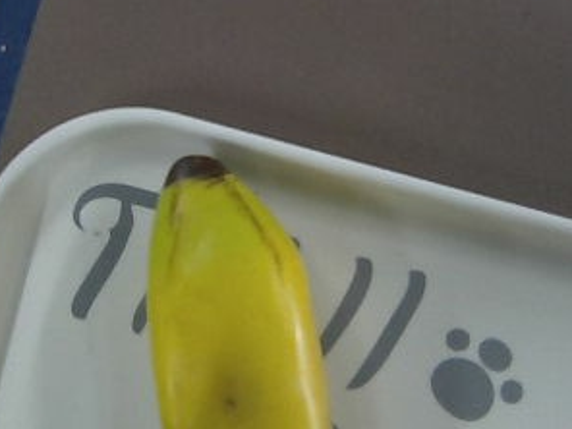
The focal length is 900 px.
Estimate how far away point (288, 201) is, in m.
0.195
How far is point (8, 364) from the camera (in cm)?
19.5
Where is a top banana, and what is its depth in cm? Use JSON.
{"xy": [236, 348], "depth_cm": 16.3}
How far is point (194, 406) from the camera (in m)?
0.162
